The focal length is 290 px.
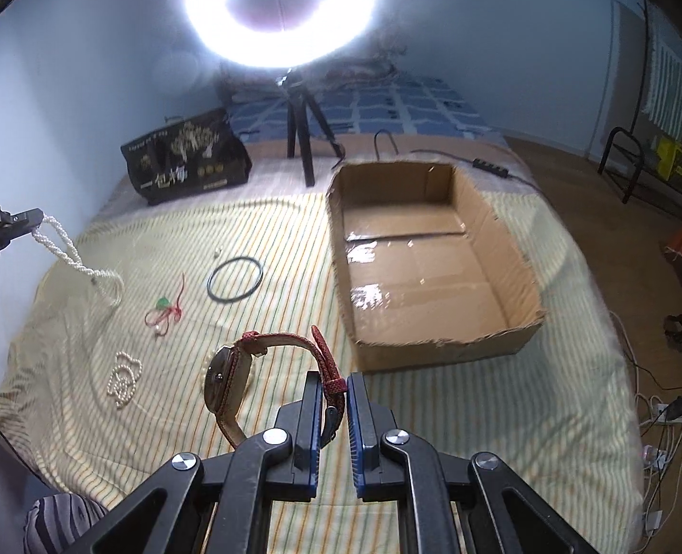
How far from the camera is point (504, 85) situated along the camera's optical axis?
1268 millimetres

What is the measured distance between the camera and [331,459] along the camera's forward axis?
0.20m

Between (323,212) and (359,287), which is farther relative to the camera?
(323,212)

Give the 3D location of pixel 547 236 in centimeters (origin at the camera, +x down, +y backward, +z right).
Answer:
(-6.4, -34.4, 29.6)

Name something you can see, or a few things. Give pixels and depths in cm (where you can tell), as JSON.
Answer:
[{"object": "cardboard box", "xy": [514, 251], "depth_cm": 25.4}, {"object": "bed", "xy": [423, 400], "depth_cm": 22.6}, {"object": "red-strapped watch", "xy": [232, 377], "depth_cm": 11.6}, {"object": "white bead rope", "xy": [74, 256]}]

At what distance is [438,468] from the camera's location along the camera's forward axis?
0.06 metres

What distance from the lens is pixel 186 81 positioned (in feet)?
2.62

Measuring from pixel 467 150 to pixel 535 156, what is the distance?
4.044 ft

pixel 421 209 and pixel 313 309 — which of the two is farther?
pixel 421 209

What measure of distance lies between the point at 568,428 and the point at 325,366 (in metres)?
0.25

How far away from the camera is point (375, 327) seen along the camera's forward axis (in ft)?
0.89

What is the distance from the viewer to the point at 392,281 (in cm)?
31.0

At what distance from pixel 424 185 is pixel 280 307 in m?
0.26

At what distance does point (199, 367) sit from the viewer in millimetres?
264

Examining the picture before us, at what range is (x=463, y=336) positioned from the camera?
0.26 metres

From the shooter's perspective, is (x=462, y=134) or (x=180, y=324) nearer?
(x=180, y=324)

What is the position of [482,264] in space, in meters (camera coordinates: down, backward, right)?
(-0.017, -0.313, 0.164)

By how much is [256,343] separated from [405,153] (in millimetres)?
513
